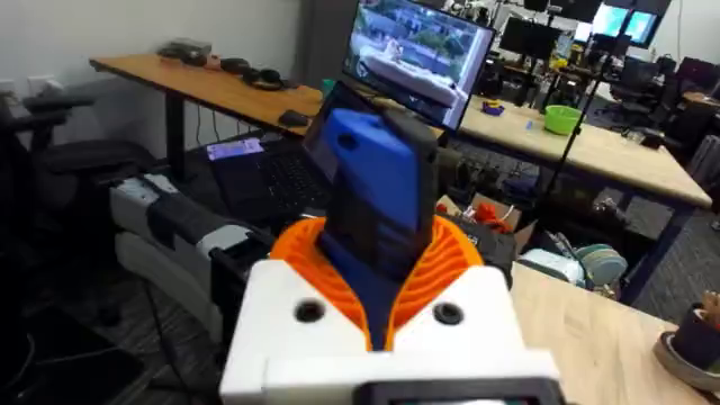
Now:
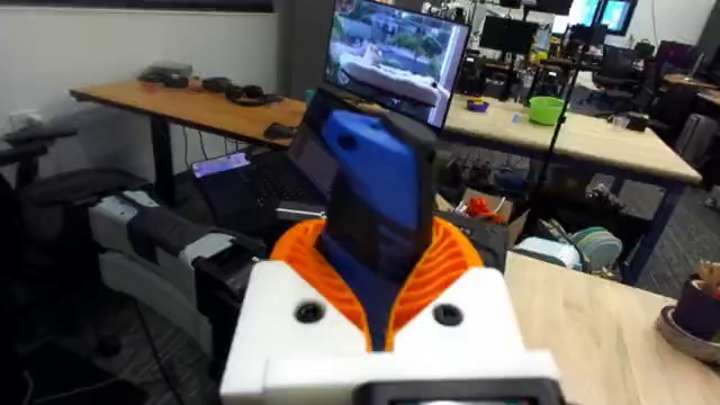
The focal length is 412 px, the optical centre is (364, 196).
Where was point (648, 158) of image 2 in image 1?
[659, 176]
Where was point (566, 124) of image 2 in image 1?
[580, 135]
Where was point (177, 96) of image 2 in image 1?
[194, 74]
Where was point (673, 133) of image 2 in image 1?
[687, 153]
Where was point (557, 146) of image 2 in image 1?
[569, 157]
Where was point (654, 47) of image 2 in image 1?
[676, 63]
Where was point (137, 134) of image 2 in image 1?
[152, 109]
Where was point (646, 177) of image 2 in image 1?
[655, 195]
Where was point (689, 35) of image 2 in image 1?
[713, 54]
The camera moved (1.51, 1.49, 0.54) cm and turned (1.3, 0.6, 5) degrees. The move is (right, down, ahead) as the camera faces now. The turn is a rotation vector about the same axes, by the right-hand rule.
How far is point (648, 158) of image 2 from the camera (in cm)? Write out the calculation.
Same point in image 1: (659, 176)
Lens distortion: small
Corrected for the turn = (659, 176) rotated by (-1.3, -0.6, -5) degrees = (650, 160)
Disparity in x = 650 - 648 = 2 px, too small to triangulate
Depth by eye ≈ 201.5 cm
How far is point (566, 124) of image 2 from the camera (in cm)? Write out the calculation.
Same point in image 1: (580, 135)
Lens distortion: small
Corrected for the turn = (580, 135) rotated by (-1.3, -0.6, -5) degrees = (568, 127)
Disparity in y = 127 - 124 = 3 px, too small to triangulate
Depth by eye ≈ 243.4 cm
